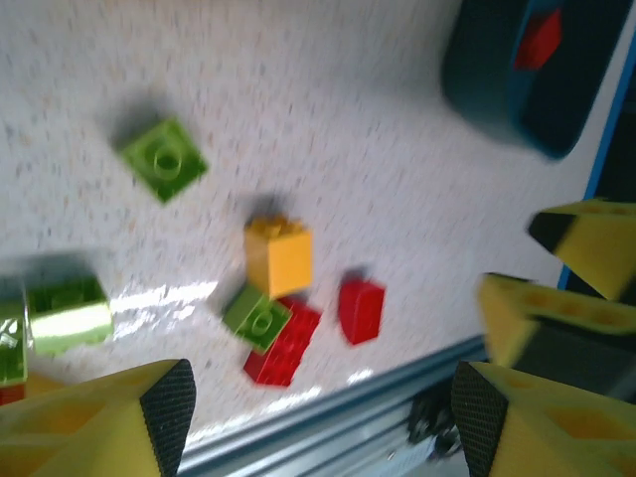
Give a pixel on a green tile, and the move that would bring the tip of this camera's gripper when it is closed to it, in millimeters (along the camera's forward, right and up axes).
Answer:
(256, 318), offset (154, -40, -17)

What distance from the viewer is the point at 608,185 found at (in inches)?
24.62

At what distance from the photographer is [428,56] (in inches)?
12.07

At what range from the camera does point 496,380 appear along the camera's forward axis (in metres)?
0.077

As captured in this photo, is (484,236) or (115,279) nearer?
(115,279)

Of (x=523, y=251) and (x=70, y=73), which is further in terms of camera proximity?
(x=523, y=251)

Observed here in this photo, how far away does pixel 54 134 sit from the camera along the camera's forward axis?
0.175m

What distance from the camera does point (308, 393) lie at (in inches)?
13.03

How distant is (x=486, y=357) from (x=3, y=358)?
20.39 inches

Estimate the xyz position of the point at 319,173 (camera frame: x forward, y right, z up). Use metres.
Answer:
(0.273, 0.001, 0.045)

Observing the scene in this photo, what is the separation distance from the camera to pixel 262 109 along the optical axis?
0.234 m

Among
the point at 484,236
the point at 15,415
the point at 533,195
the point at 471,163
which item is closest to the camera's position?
the point at 15,415

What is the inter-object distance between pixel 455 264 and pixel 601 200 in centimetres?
21.1

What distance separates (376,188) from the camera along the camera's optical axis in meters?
0.311

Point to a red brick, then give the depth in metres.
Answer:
(283,343), 0.271 metres

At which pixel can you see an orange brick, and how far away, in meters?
[278,256], 0.232 meters

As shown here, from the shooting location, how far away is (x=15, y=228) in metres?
0.176

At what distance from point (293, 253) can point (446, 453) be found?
0.450 m

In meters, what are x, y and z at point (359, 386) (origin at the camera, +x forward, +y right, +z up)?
(0.374, 0.040, -0.144)

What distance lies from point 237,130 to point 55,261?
0.386 feet
